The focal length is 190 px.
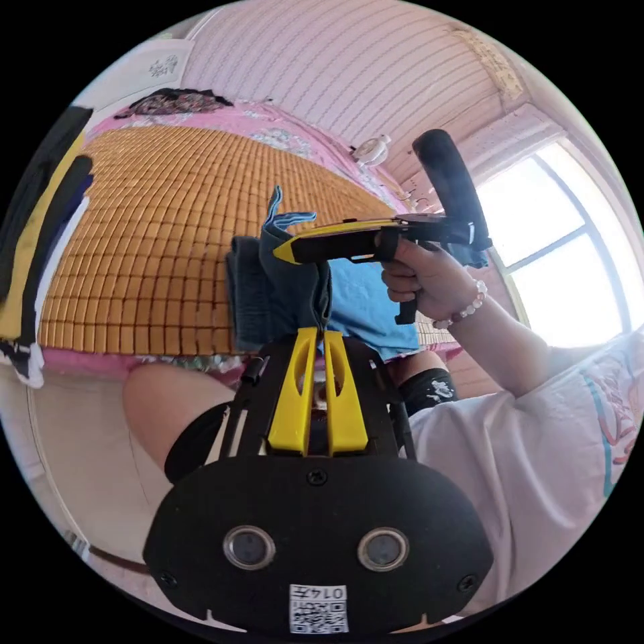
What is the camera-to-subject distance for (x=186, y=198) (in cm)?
29.7

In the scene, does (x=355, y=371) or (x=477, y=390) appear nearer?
(x=355, y=371)

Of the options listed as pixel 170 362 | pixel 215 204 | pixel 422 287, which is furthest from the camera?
pixel 215 204

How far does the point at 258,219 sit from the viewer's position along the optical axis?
392 millimetres

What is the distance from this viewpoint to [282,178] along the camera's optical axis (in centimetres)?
51.8

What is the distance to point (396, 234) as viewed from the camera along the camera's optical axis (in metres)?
0.146

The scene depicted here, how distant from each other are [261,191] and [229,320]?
408mm

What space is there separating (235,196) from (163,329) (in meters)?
0.369

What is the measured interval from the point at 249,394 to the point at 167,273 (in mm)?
311

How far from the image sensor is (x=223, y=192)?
36.1 cm

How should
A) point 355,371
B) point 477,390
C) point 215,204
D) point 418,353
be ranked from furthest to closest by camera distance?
1. point 477,390
2. point 418,353
3. point 215,204
4. point 355,371

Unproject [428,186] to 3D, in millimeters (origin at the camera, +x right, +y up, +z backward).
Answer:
(1228, 1688, -1655)

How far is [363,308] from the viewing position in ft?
1.538

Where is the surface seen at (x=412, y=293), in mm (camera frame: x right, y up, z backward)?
(97, 39, -194)

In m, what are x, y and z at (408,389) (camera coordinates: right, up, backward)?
(0.237, -0.171, -0.490)

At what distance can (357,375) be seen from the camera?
8.8 cm

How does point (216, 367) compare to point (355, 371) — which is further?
point (216, 367)

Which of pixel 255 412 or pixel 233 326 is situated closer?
pixel 255 412

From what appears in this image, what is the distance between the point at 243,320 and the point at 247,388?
0.205 m

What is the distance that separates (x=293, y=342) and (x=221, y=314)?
0.756ft

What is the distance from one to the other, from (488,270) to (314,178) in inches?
71.37

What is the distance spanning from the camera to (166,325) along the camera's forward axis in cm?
22.8

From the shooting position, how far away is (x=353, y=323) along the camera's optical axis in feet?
1.431
